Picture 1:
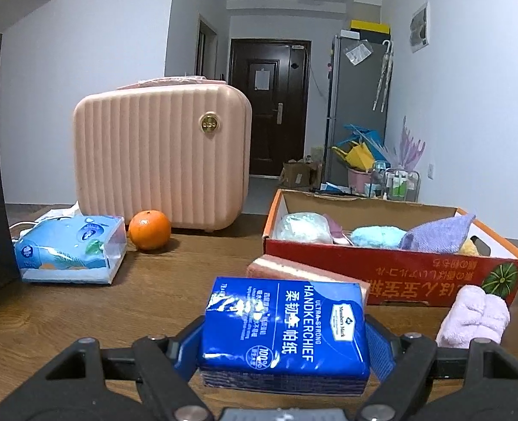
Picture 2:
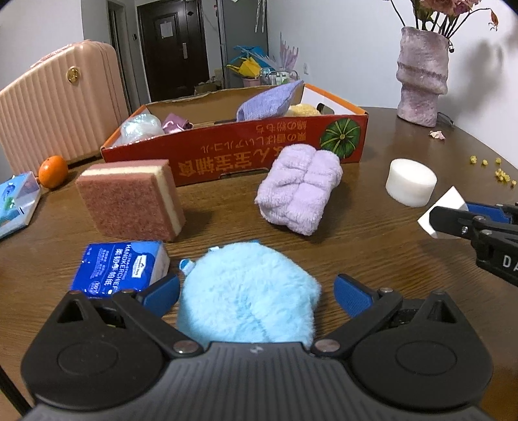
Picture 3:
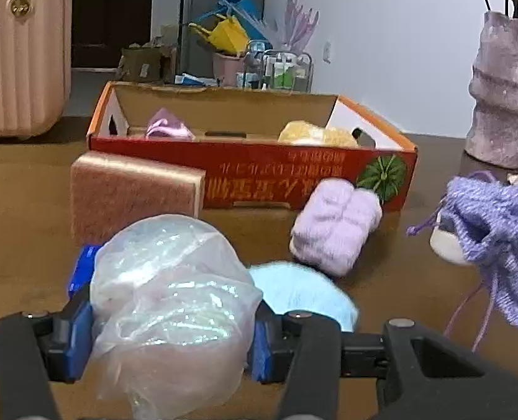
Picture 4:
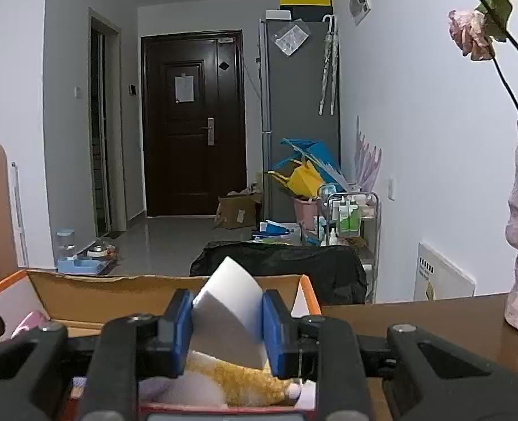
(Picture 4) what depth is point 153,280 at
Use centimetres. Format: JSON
{"result_cm": 43.2}
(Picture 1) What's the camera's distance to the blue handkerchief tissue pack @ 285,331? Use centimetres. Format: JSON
{"result_cm": 12.5}
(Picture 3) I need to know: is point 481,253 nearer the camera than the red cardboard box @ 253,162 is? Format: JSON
{"result": true}
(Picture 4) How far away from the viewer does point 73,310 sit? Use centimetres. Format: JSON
{"result_cm": 44.1}
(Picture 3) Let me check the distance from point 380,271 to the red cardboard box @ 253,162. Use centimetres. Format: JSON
{"result_cm": 14.9}
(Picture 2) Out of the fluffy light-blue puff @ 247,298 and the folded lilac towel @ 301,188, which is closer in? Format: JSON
{"result": "fluffy light-blue puff"}
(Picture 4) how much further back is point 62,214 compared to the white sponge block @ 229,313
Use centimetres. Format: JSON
{"result_cm": 261.5}
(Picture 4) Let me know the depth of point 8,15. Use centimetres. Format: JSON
{"result_cm": 227.2}
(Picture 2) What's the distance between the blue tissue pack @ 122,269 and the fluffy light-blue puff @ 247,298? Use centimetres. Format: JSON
{"result_cm": 9.8}
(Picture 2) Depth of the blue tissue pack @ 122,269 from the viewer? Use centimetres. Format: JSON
{"result_cm": 15.4}
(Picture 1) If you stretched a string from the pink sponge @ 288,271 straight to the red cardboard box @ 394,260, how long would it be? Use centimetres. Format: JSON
{"result_cm": 12.6}
